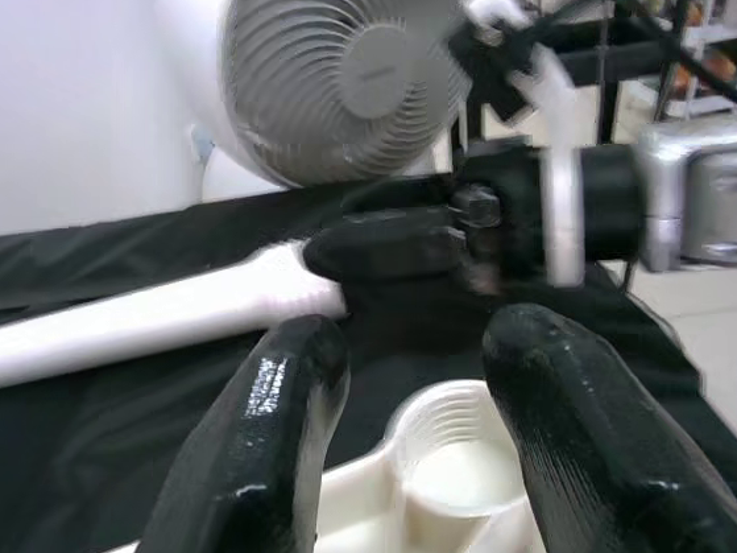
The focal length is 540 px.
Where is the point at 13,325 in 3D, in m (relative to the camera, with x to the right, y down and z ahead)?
(-0.195, 0.027, 0.292)

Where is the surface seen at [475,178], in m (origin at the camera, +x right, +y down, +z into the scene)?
(0.043, -0.039, 0.216)

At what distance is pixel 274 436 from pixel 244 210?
332mm

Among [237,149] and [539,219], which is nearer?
[539,219]

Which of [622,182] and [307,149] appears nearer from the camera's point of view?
[622,182]

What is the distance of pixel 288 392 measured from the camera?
0.07 m

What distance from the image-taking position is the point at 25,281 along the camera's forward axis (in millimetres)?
341

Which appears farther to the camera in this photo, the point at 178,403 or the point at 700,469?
the point at 178,403

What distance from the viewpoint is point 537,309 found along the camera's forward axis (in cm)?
9.0

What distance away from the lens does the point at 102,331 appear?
28.0 cm

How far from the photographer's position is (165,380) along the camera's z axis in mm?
283

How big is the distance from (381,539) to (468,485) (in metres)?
0.04

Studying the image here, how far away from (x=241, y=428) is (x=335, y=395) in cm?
2.6

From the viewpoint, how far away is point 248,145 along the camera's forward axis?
16.49 inches

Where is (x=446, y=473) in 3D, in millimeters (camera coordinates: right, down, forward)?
(30, 76, 205)

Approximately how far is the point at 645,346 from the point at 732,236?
90mm

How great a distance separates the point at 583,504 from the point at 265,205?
1.129ft

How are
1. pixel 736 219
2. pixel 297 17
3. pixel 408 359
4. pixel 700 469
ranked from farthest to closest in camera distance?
pixel 297 17, pixel 408 359, pixel 736 219, pixel 700 469

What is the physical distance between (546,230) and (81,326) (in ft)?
0.78

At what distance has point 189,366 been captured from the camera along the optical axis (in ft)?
0.94

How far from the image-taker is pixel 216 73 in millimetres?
396

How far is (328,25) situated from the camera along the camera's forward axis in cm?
39.6

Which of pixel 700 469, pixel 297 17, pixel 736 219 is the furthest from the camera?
pixel 297 17
